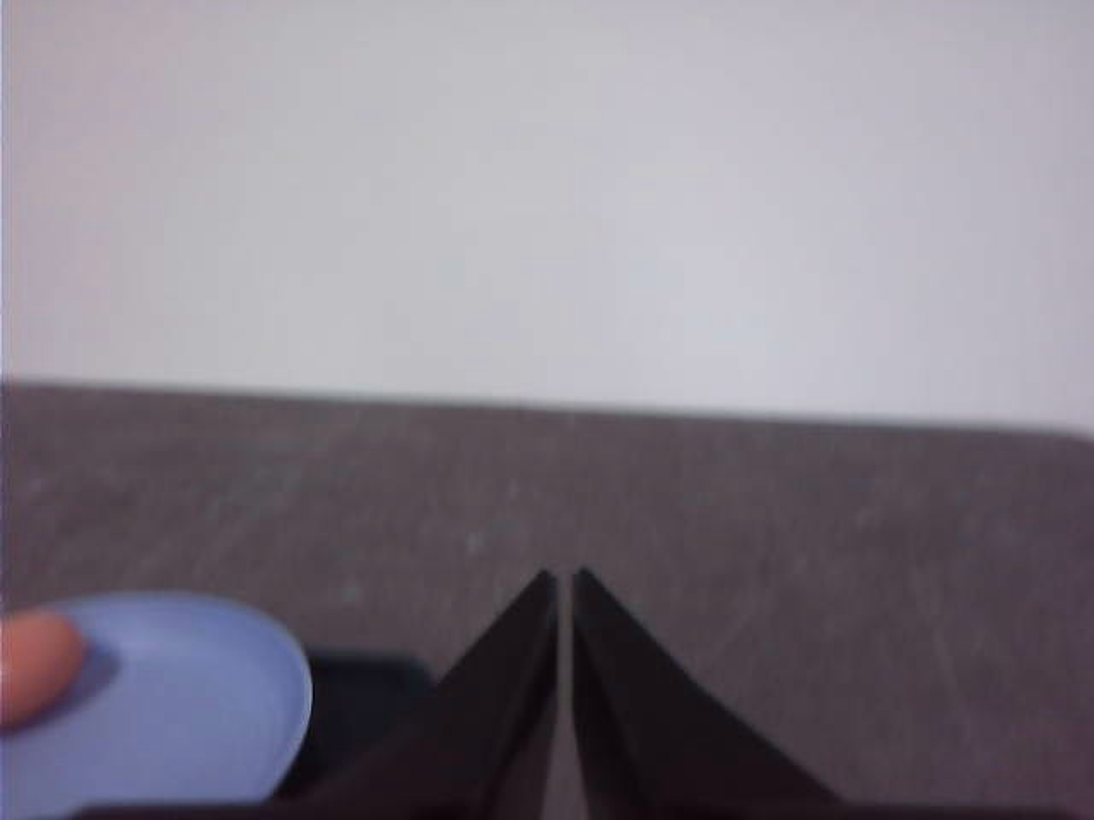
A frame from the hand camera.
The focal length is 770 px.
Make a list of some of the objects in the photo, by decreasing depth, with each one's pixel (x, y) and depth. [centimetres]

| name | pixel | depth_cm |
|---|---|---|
| black plastic object | [358, 697] | 36.5 |
| blue plate | [176, 697] | 35.3 |
| orange sausage-shaped object | [41, 651] | 33.4 |

